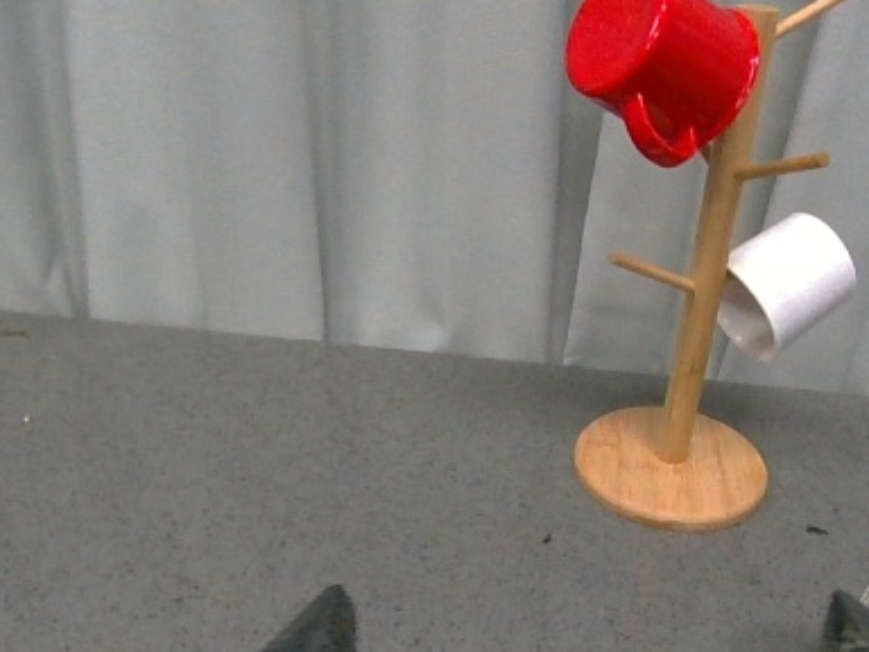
Prompt: How should I move, left or right, to get my gripper in line with the cup at <659, 53>?
Response: For the cup at <659, 53>, it's right.

Prompt: The cup at <659, 53> relative to the end effector axis, up/down, as seen from the wrist camera?
Response: Move 0.020 m up.

Prompt: tcp to the cup at <659, 53> along the approach axis, how far
Response: The cup at <659, 53> is 0.364 m ahead.

